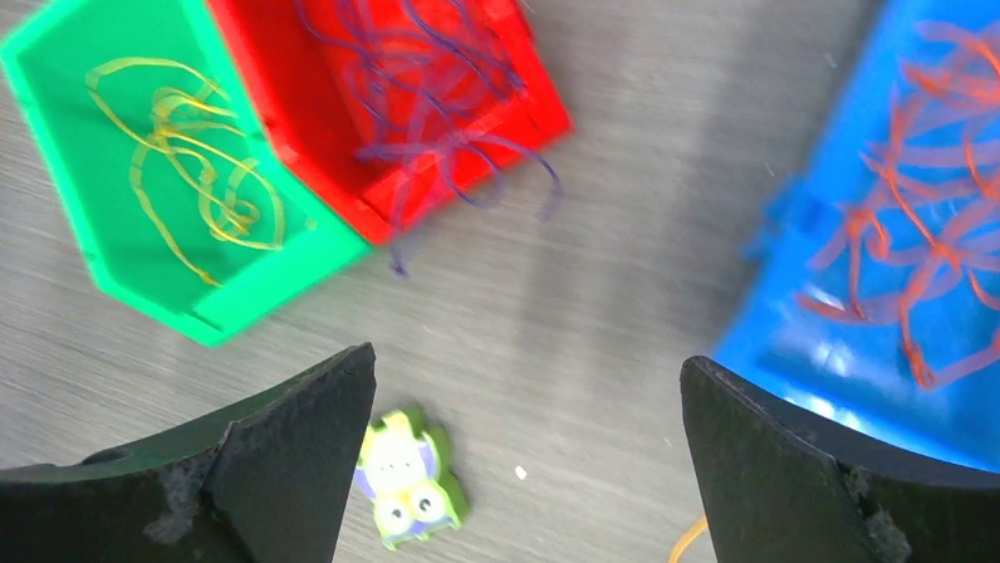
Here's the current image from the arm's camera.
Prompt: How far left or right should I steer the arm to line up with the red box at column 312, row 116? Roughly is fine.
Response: 4in to the left

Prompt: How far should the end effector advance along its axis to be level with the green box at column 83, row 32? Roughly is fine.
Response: 8in

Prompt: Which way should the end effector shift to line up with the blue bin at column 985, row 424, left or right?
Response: right

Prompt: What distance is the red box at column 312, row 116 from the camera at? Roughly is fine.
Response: 11in

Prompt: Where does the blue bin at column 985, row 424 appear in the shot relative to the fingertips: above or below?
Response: below

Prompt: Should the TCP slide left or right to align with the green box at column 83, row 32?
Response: left

